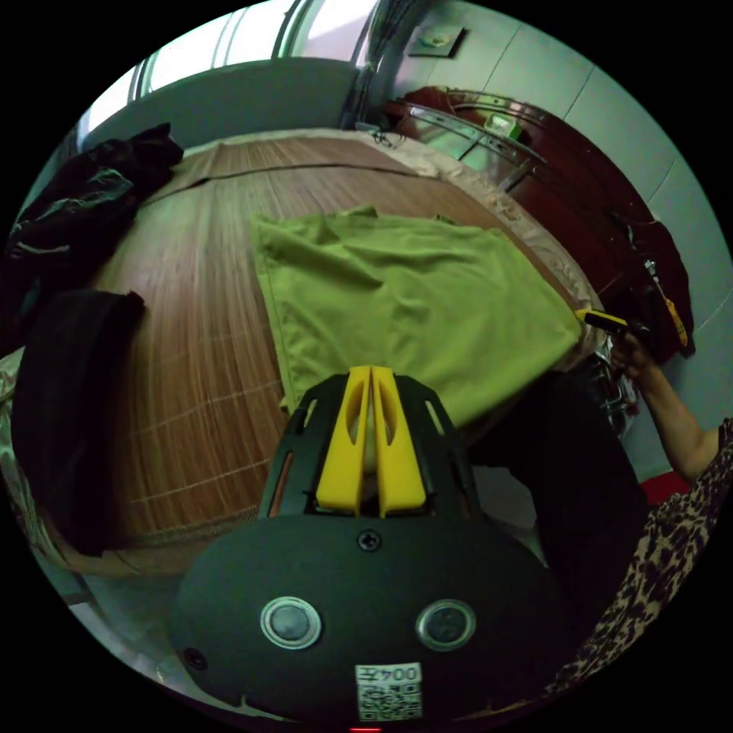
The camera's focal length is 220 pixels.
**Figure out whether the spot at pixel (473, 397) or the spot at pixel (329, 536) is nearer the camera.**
The spot at pixel (329, 536).

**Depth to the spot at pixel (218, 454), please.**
Roughly 18.5 centimeters.

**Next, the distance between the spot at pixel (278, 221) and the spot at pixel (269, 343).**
Roughly 25.1 centimeters.

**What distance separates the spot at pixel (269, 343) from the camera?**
Roughly 25.3 centimeters.

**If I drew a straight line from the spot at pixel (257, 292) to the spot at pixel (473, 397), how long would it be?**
Roughly 33.9 centimeters.

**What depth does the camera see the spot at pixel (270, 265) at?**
Roughly 27.6 centimeters.

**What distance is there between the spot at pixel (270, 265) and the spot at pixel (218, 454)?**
Roughly 26.1 centimeters.

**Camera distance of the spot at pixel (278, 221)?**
Roughly 31.4 centimeters.

